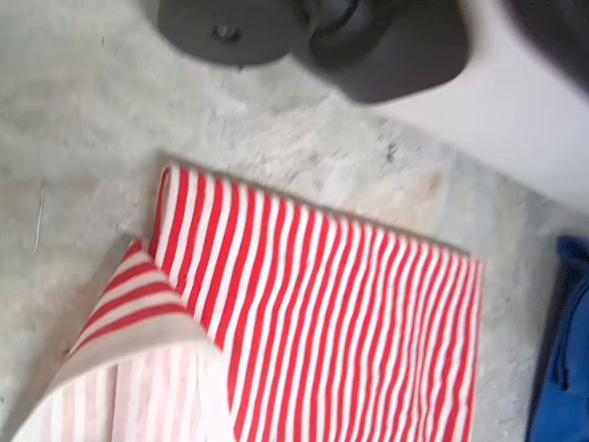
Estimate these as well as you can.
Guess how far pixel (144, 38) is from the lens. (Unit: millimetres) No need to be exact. Approx. 178 millimetres.
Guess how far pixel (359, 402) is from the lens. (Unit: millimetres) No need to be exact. Approx. 267 millimetres.
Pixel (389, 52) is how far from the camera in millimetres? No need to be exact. Approx. 171 millimetres.
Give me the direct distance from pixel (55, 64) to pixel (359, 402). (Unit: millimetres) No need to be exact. Approx. 231 millimetres.
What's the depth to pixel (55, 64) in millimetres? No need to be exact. Approx. 153 millimetres.
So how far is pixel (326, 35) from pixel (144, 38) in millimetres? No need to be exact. Approx. 75 millimetres.
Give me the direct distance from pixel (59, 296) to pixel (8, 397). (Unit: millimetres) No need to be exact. Approx. 40 millimetres.
